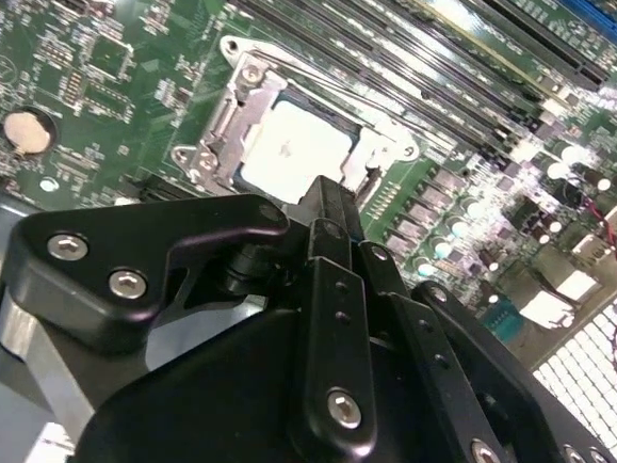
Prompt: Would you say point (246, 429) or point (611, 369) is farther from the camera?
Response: point (611, 369)

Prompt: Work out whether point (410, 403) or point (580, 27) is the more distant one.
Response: point (580, 27)

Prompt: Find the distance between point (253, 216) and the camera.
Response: 106 millimetres

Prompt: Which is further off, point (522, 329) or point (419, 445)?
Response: point (522, 329)

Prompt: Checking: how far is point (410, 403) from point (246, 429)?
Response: 34 millimetres

